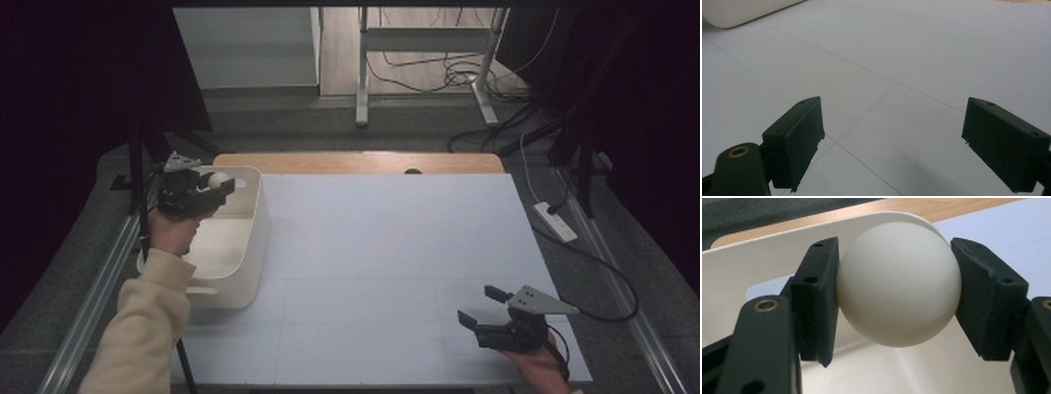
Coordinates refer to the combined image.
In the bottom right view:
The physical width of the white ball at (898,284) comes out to 0.045 m.
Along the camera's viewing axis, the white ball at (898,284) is 0.096 m out.
